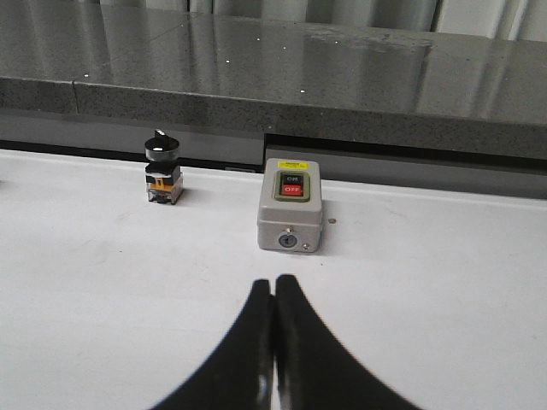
distance camera the spot at pixel <207, 145> -> Estimated at 52.1 cm.
Work out how far the spot at pixel <384, 154> is from the camera's viewpoint. -> It's about 51.0 cm away.
Let me know the depth of the spot at pixel <471, 155>. -> 49.5 cm from the camera.
Looking at this photo, what's the depth of the spot at pixel <420, 252>? -> Close to 40.6 cm.
